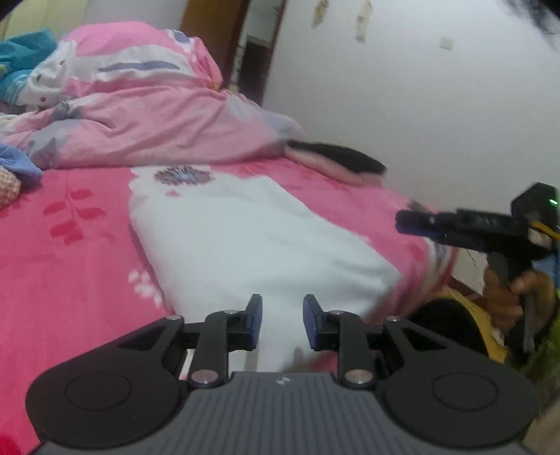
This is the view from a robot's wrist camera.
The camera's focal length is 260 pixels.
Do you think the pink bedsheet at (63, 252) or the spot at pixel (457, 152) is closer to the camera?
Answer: The pink bedsheet at (63, 252) is in front.
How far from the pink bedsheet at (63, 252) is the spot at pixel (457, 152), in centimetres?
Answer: I'd say 166.1 centimetres.
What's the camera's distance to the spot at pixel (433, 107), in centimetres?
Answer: Roughly 120.7 centimetres.
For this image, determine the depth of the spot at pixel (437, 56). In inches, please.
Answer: The spot at pixel (437, 56) sits about 42.3 inches away.
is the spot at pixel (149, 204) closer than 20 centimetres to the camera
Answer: no
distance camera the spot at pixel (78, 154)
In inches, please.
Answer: 17.5 inches or so.
